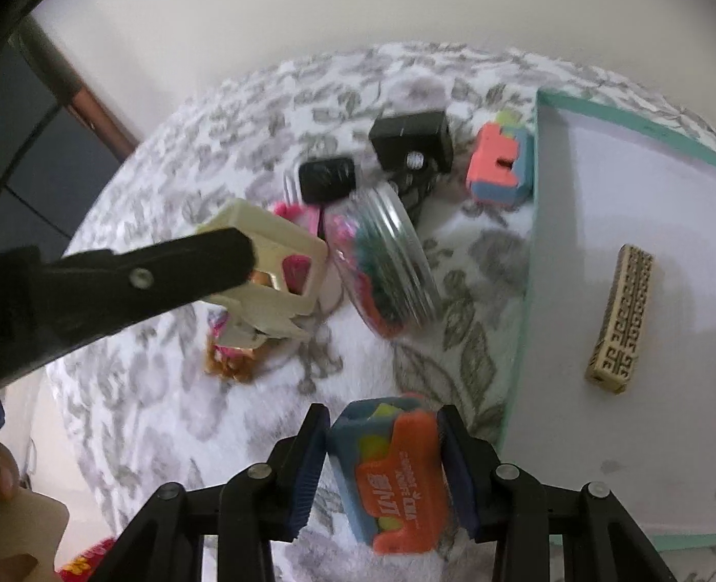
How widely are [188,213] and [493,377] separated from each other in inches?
12.87

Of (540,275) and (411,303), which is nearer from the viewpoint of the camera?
(411,303)

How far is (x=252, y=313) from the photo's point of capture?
10.9 centimetres

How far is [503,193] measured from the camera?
0.17 m

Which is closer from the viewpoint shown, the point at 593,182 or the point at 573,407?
the point at 573,407

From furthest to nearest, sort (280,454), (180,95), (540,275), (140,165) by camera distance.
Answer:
(180,95) → (140,165) → (540,275) → (280,454)

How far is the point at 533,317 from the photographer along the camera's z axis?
0.471 ft

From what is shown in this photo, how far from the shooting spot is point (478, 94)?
247mm

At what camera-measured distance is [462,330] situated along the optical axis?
156 millimetres

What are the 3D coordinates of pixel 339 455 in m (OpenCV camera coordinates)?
(-0.007, 0.057, 0.099)

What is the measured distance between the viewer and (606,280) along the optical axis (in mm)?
138

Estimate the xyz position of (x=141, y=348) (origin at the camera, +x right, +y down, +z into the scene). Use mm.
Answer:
(-198, 45, 234)

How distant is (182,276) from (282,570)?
162 millimetres

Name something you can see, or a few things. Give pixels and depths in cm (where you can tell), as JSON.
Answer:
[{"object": "glass jar", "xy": [384, 270]}, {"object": "gold patterned bar", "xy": [619, 322], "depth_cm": 11.1}]

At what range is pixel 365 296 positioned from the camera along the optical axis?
0.410ft

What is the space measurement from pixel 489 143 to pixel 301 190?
0.13 m

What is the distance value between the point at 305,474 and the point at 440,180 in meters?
0.20

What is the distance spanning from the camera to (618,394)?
11.0 centimetres
